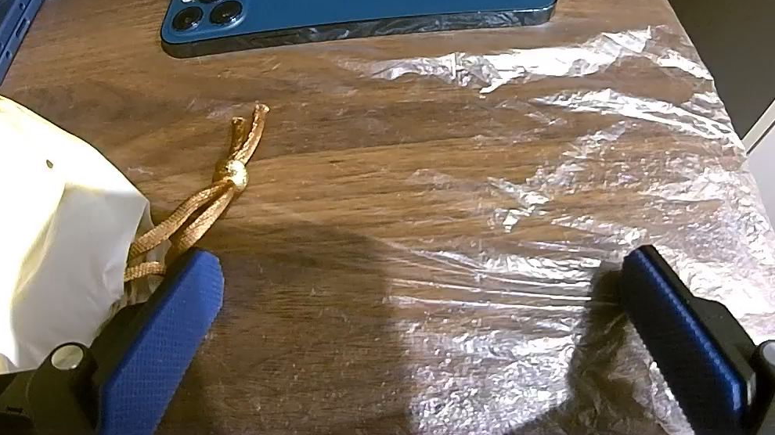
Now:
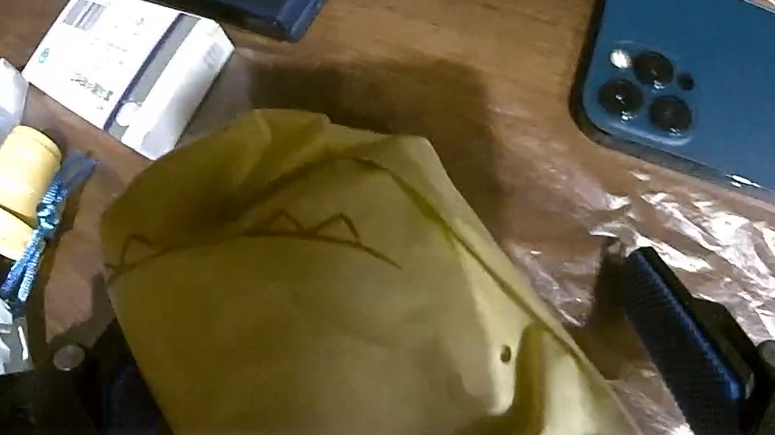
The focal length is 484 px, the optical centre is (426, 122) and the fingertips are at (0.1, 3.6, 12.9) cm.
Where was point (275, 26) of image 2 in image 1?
out of view
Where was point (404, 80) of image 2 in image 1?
[60, 78]
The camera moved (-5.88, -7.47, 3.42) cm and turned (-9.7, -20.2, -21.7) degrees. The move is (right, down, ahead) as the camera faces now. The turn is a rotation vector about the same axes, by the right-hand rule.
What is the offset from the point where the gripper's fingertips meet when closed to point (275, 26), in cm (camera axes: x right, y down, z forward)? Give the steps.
Same point in image 1: out of view, so can't triangulate
Depth ~ 14.9 cm
Right of the camera ~ -4.9 cm
Down from the camera ~ -3.1 cm
From the fingertips = (right, down, depth) - fingertips = (-4.9, -3.1, 14.9) - (0.1, 3.6, 12.9) = (-5.0, -6.7, 2.0) cm
Between the fingers? no
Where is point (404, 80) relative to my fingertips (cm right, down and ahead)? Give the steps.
Same point in image 1: (60, 78)
Lens distortion: too large to triangulate
Depth ~ 14.5 cm
Right of the camera = (x - centre x) * depth / focal length = (404 - 426) * 14.5 / 484 = -0.7 cm
Down from the camera = (y - centre y) * depth / focal length = (80 - 122) * 14.5 / 484 = -1.3 cm
From the fingertips = (right, down, depth) - fingertips = (-0.7, -1.3, 14.5) - (0.1, 3.6, 12.9) = (-0.8, -4.9, 1.6) cm
Between the fingers? no
